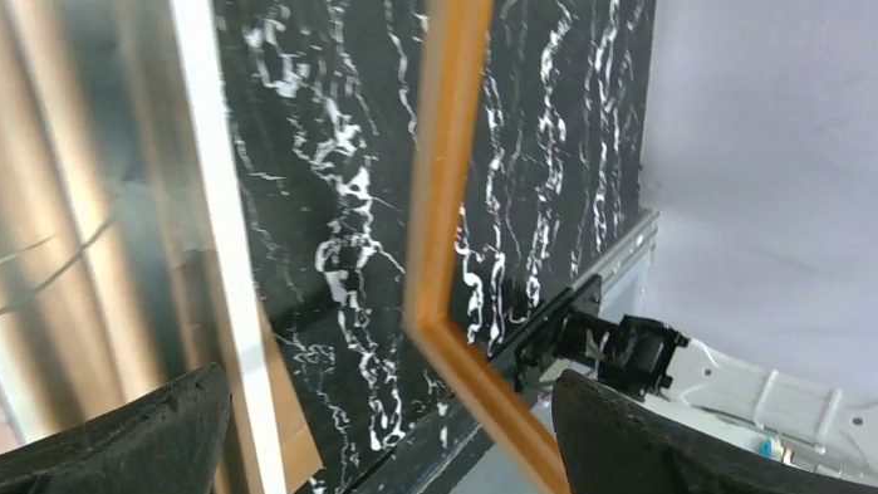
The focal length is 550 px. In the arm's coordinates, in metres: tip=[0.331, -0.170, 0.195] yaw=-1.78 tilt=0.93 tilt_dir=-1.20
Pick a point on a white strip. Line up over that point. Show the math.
White strip: pixel (231, 245)
Going straight down, the gripper lands at: (118, 242)
Offset right in the picture ≈ 0.057 m
Offset up in the picture ≈ -0.015 m
Picture right, in the arm's axes = (cos(yaw), sin(yaw)) = (cos(-1.78), sin(-1.78)) = (-0.208, -0.978)
Picture up, in the arm's axes = (-sin(yaw), cos(yaw)) = (0.978, -0.208)
Move = offset right · picture right + offset up · picture up = 0.057 · (-0.208, -0.978) + (-0.015) · (0.978, -0.208) = (-0.027, -0.053) m
Goal = tip + move = (0.331, -0.170) + (-0.027, -0.053) = (0.304, -0.223) m
Length of the move = √((-0.027)² + (-0.053)²) = 0.059 m
Lined up before the move (within 0.02 m)? 0.059 ≥ 0.02, so no
